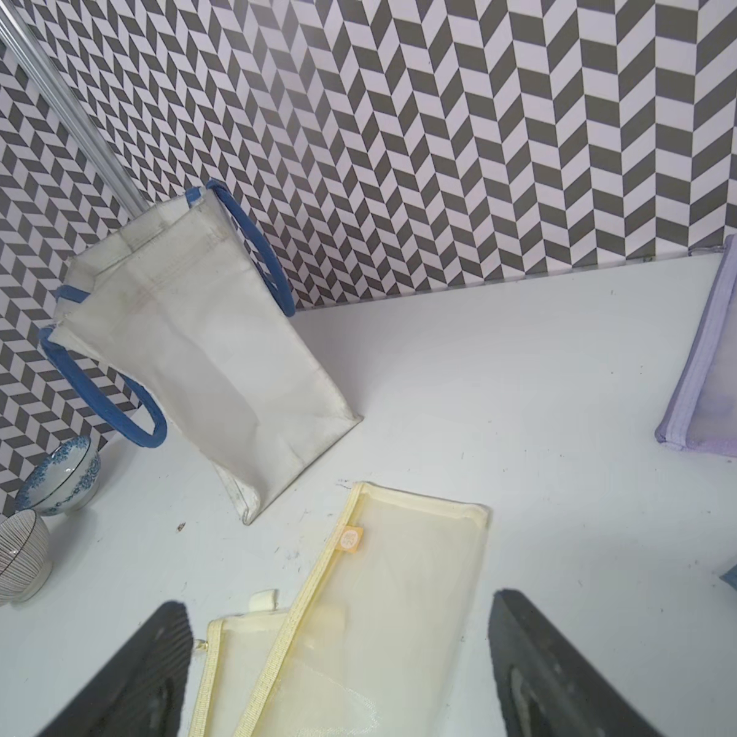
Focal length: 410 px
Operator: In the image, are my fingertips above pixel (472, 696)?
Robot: yes
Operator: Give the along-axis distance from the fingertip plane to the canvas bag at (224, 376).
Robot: around 258 millimetres
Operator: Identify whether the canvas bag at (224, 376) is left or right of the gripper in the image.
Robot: left
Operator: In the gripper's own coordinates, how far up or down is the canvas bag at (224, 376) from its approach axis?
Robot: down: 64 millimetres
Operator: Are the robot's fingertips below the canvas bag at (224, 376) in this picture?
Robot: yes
